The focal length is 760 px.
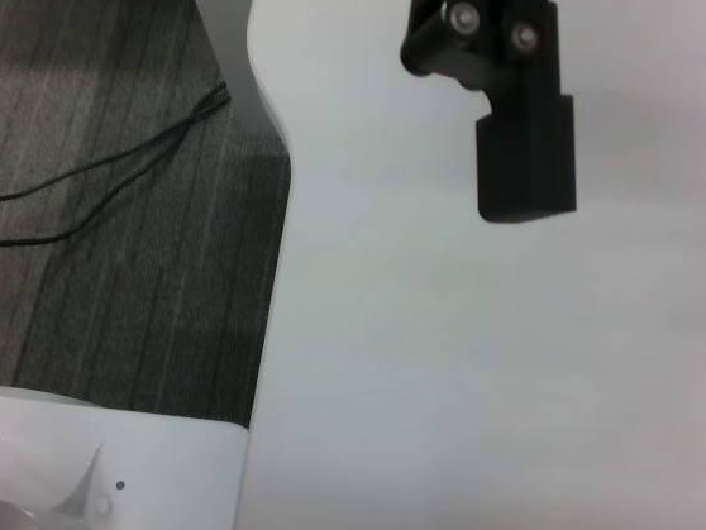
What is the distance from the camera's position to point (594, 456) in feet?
0.670

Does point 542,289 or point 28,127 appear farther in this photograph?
point 28,127

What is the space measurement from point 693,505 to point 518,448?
0.149 ft

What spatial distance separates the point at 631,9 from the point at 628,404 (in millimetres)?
135

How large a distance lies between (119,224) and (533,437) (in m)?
1.128

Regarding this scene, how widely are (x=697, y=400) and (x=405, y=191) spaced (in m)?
0.101

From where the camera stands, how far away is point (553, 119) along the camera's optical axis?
0.145 meters

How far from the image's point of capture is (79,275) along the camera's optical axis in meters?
1.215

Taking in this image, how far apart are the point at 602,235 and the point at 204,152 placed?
3.686 ft

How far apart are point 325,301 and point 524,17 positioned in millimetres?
112

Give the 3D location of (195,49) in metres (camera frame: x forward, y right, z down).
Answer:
(1.369, -0.280, -0.382)

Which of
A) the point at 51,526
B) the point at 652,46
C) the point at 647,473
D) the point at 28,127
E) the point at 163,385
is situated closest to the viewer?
the point at 647,473

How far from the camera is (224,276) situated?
3.928 feet

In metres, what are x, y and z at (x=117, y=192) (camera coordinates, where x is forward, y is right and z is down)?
(1.269, -0.390, -0.119)

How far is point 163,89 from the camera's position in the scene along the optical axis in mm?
1342

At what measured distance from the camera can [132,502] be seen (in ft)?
2.504

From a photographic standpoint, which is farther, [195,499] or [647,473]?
[195,499]

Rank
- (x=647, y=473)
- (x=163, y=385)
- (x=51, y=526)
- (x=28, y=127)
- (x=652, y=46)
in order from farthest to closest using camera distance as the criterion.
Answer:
(x=28, y=127), (x=163, y=385), (x=51, y=526), (x=652, y=46), (x=647, y=473)

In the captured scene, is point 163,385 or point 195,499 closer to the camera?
point 195,499

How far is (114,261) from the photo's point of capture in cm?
122.0

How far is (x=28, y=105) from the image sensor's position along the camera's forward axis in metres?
1.349

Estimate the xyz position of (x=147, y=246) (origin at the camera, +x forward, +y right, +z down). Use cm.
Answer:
(122.7, -32.9, -3.0)

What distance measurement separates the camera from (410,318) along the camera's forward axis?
22.3 centimetres
